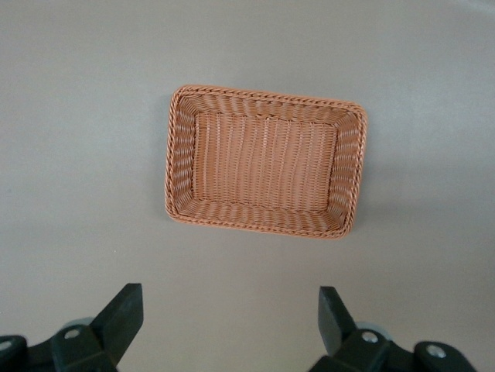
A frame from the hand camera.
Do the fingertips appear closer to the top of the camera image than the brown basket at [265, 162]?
No
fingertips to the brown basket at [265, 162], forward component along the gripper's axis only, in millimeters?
About 430 mm
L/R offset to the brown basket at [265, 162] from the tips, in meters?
Right: 0.040 m
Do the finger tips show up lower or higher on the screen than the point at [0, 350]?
Higher
